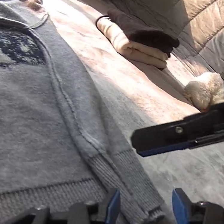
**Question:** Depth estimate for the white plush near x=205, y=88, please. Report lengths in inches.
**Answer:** 23.2 inches

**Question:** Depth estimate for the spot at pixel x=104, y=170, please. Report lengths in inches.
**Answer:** 7.8 inches

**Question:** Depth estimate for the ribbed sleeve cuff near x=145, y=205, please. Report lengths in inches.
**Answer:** 7.4 inches

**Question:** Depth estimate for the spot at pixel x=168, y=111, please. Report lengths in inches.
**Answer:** 16.8 inches

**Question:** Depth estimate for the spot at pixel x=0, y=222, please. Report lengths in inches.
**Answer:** 4.6 inches

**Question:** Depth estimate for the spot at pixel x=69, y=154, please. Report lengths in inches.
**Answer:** 7.8 inches

